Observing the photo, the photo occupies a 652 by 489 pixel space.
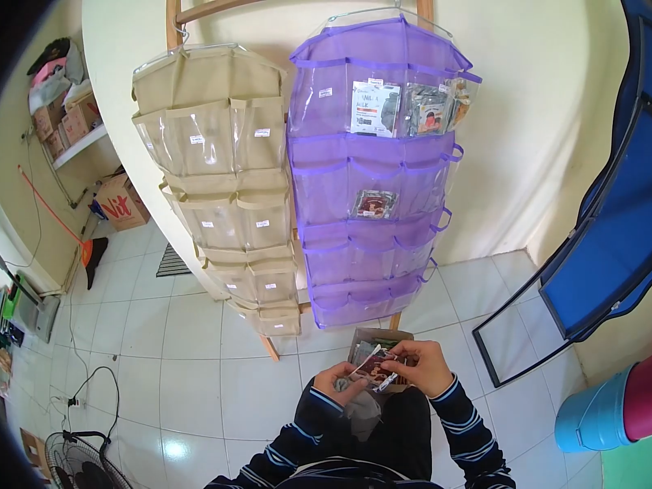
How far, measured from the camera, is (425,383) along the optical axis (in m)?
0.274

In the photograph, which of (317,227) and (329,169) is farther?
(317,227)

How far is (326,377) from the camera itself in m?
0.331

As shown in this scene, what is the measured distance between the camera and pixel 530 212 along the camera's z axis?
79.1 centimetres

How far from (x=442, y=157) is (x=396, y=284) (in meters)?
0.338

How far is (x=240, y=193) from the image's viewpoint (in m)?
0.394

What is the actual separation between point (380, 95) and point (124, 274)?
150.4cm

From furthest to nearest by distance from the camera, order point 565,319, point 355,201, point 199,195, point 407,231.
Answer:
point 565,319 > point 407,231 > point 355,201 > point 199,195

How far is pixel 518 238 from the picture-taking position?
917mm

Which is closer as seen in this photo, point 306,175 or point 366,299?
point 306,175

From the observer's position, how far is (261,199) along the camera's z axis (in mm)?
407

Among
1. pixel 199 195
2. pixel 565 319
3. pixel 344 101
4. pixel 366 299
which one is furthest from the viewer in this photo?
pixel 565 319

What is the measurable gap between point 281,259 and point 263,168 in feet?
0.671

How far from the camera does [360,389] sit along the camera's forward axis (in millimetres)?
323

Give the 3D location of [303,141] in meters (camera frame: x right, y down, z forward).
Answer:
(-0.041, -0.170, 0.390)

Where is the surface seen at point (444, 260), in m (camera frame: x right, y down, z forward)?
(0.479, 0.063, 0.942)

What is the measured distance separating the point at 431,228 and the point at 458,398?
1.239 feet

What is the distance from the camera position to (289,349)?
0.813 m

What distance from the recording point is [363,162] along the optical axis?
1.354 feet

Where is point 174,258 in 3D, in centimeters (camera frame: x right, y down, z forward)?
(-79.8, 6.6, 113.7)

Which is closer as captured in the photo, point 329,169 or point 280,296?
point 329,169

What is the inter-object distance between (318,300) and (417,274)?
27.0 cm

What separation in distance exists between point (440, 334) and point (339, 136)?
0.749m
